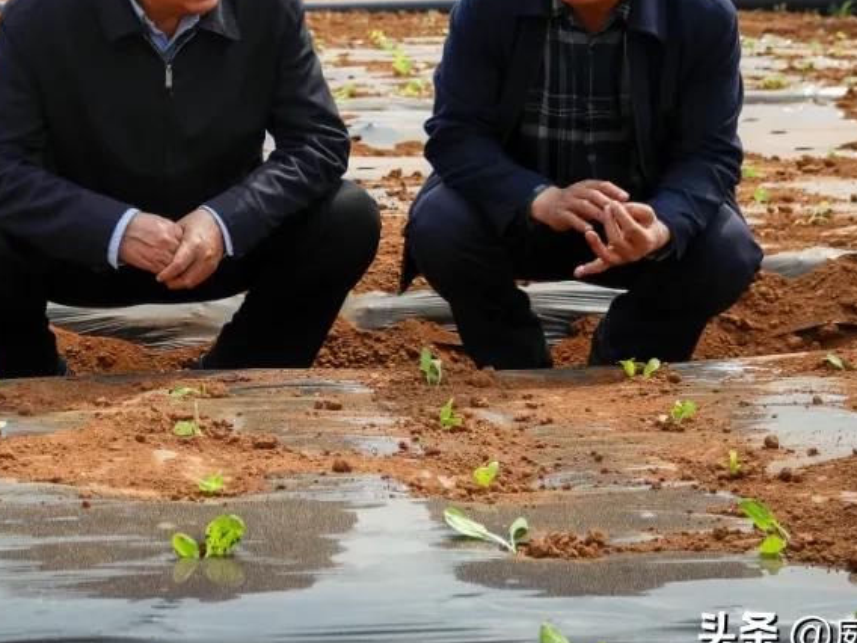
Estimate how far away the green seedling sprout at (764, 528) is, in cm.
216.0
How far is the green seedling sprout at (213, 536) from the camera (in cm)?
212.9
